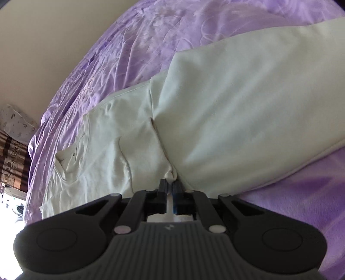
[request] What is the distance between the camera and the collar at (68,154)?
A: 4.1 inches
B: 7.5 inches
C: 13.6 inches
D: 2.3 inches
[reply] C
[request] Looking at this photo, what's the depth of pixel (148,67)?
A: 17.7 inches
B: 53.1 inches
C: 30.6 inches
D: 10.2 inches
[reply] D
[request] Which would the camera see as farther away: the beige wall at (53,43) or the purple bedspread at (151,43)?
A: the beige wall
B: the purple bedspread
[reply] A
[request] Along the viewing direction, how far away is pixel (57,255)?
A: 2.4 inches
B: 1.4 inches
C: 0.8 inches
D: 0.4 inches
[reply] B
